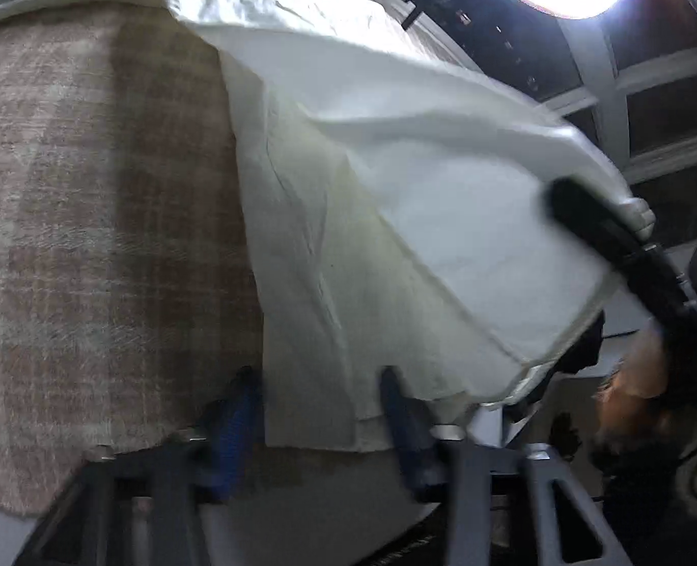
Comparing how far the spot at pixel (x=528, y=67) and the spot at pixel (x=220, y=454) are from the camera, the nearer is the spot at pixel (x=220, y=454).
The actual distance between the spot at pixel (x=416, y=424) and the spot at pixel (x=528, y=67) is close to 99.1 centimeters.
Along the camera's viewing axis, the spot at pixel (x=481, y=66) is 65.0 centimeters out.
